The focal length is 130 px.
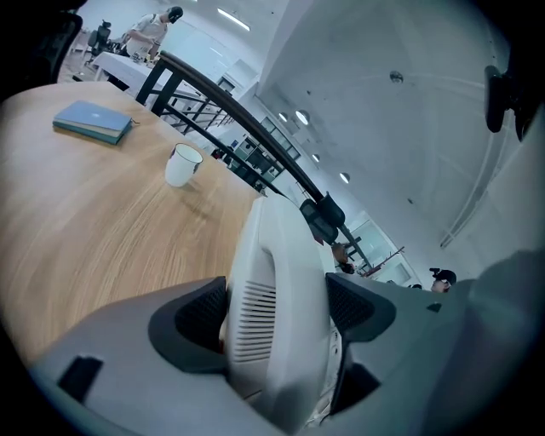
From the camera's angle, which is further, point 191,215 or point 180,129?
point 180,129

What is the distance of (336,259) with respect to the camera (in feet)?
3.608

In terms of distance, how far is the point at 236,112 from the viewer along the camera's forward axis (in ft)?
1.799

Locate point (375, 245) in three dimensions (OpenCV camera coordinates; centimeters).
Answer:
(409.9, 128.0, 432.9)

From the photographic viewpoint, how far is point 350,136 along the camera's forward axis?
3269mm

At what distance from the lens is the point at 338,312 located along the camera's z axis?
0.073 meters

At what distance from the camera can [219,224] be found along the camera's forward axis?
1.098 feet

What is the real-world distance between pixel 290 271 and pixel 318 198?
3.206 feet

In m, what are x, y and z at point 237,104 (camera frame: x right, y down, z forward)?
(-0.185, -0.561, 0.528)

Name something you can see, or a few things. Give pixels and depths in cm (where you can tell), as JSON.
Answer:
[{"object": "white mug", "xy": [183, 164], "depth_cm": 24.5}, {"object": "blue notebook", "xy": [92, 123]}]

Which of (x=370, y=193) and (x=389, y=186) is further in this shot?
(x=370, y=193)

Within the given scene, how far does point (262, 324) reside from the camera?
7.6 centimetres

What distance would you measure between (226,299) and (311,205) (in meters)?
0.885

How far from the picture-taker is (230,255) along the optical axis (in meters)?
0.300

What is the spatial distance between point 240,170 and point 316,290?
685.1cm

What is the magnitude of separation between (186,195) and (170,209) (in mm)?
71

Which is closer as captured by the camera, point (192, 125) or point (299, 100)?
point (192, 125)

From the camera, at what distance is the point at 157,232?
19.1cm
